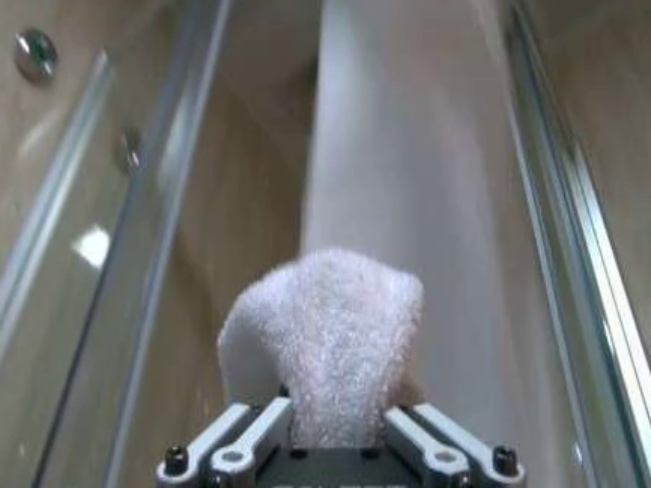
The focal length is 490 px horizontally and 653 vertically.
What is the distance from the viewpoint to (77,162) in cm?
101.0

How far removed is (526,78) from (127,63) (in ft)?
2.907

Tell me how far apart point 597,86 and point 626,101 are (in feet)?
0.296

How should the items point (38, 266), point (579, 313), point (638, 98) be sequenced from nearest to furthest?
1. point (579, 313)
2. point (38, 266)
3. point (638, 98)

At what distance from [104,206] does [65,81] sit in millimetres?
244

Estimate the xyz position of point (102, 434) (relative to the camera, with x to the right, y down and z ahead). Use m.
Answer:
(-0.220, 0.142, 0.473)

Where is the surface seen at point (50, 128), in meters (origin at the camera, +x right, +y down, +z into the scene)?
(-0.597, -0.188, 1.022)

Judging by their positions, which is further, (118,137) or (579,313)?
(118,137)

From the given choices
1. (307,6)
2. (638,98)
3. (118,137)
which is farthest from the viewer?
(307,6)

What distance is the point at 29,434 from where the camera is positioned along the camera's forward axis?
820 mm

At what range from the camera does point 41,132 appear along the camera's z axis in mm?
1000

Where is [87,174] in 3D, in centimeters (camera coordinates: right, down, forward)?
(-51.5, -11.2, 103.0)

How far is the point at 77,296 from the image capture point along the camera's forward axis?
0.947 meters

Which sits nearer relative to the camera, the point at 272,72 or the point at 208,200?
the point at 208,200

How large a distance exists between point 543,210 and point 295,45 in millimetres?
968

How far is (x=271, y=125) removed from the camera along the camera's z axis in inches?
65.94

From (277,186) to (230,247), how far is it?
333 millimetres

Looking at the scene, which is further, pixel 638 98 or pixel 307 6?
pixel 307 6

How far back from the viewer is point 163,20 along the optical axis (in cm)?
106.6

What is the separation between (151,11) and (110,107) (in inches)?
7.66

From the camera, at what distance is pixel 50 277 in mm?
905

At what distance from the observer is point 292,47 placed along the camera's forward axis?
1.505 metres

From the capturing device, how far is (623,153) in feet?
3.968
